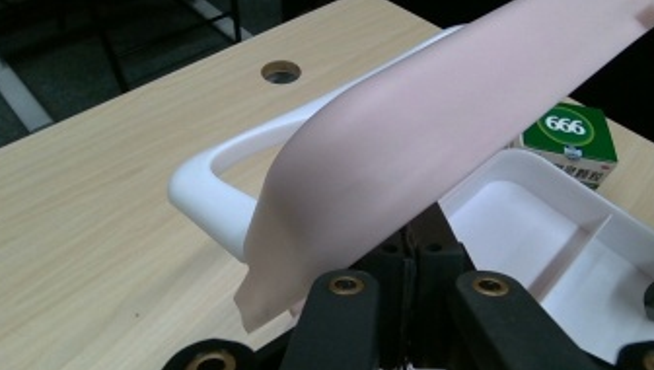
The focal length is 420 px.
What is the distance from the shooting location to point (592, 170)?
0.364 metres

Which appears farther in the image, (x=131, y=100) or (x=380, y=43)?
(x=380, y=43)

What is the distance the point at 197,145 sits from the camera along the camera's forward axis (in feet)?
1.494

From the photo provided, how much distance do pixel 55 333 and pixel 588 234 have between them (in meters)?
0.386

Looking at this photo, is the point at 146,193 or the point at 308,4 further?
the point at 308,4

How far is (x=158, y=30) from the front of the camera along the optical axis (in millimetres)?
1742

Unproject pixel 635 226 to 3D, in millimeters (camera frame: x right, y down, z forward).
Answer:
(189, 26, 244)

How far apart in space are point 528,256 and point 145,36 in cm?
178.8

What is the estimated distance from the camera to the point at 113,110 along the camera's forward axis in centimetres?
48.6

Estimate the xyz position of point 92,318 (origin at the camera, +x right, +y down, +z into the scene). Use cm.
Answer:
(-18.0, 10.3, 33.3)

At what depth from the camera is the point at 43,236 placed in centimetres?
37.9

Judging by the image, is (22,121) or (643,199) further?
(22,121)

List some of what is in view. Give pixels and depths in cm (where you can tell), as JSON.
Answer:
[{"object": "lid", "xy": [450, 131], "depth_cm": 7.7}, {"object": "white handle", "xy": [211, 185]}]

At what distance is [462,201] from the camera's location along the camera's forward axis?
0.277 metres

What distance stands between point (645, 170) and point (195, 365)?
547 mm

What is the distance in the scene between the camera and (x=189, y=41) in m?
1.702

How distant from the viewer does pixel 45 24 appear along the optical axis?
5.638 feet

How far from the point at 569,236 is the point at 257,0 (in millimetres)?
1946
